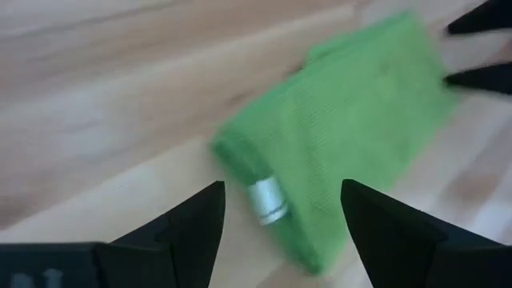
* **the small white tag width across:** 0.7 inches
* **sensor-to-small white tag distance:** 5.6 inches
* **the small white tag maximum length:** 1.0 inches
